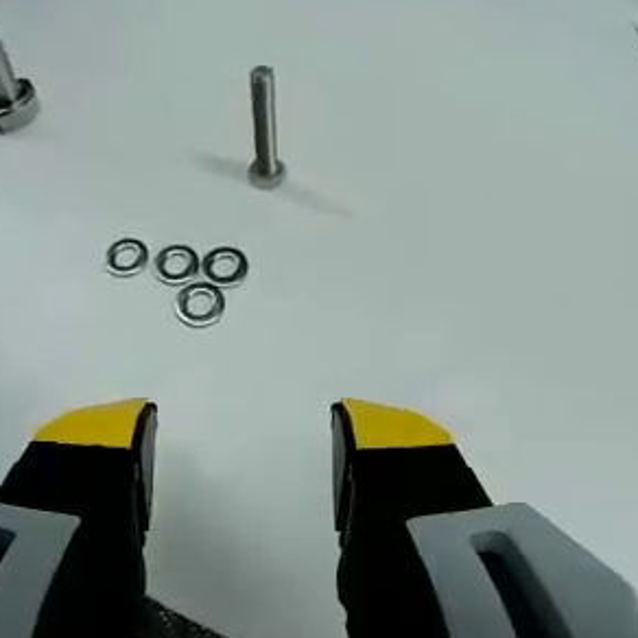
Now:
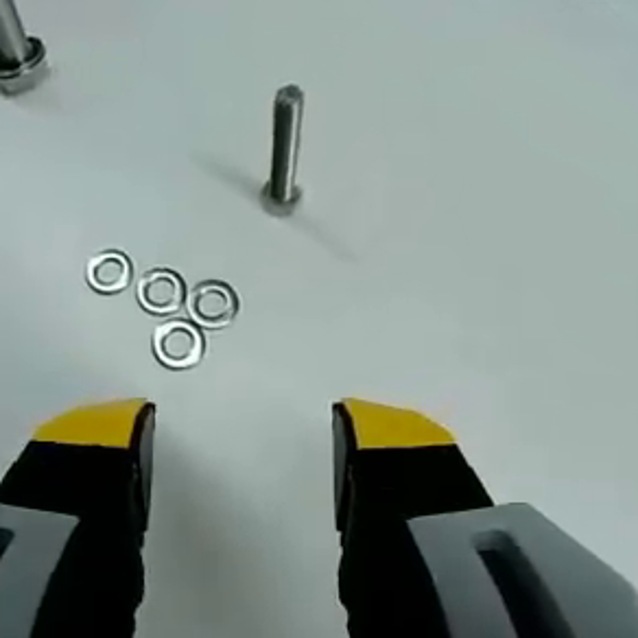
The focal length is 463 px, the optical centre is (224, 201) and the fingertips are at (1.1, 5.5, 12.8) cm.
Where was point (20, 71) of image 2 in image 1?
[13, 108]
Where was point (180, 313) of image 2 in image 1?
[196, 280]
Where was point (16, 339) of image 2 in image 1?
[44, 330]
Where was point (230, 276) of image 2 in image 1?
[236, 243]
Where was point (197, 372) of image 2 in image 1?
[216, 329]
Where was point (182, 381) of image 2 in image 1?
[201, 343]
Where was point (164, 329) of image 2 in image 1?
[183, 295]
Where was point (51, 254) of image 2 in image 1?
[67, 253]
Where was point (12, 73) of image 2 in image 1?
[5, 110]
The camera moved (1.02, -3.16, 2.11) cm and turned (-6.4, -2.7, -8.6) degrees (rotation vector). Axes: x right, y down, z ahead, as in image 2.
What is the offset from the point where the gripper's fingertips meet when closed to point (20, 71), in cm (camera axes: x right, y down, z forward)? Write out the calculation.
In image 1: (13, 108)
Lens distortion: large, but it mostly cancels out here
Without the rotation = (13, 108) rotated by (6.4, 2.7, 8.6) degrees = (53, 26)
Disparity in y = 26 - 71 = -45 px
Pixels from centre = 26 - 201 = -175 px
Depth = (focal length · move down - pixels from centre · move ahead) / disparity = (463 · (-3.16) - (-175) · 2.11) / (-45) = (-1463.08 - (-369.25)) / (-45) = -1093.83 / (-45) = 24.3 cm
Right of the camera ≈ -11.8 cm
Down from the camera ≈ -7.6 cm
Offset = (right, down, depth) - fingertips = (-11.8, -7.6, 24.3) - (1.1, 5.5, 12.8) = (-12.9, -13.1, 11.5) cm
Would closing now pinch that exact spot? no
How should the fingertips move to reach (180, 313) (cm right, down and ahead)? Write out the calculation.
In image 1: (196, 280)
Lens distortion: small
Without the rotation = (196, 280) rotated by (6.4, 2.7, 8.6) degrees = (211, 224)
Disparity in y = 224 - 313 = -89 px
Pixels from centre = 224 - 201 = 23 px
Depth = (focal length · move down - pixels from centre · move ahead) / disparity = (463 · (-3.16) - 23 · 2.11) / (-89) = (-1463.08 - 48.53) / (-89) = -1511.61 / (-89) = 17.0 cm
Right of the camera = (x - centre x) · depth / focal length = (180 - 224) · 17.0 / 463 = -1.6 cm
Down from the camera = (y - centre y) · depth / focal length = (313 - 201) · 17.0 / 463 = 4.1 cm
Offset = (right, down, depth) - fingertips = (-1.6, 4.1, 17.0) - (1.1, 5.5, 12.8) = (-2.7, -1.4, 4.2) cm
Would closing now pinch that exact spot? no
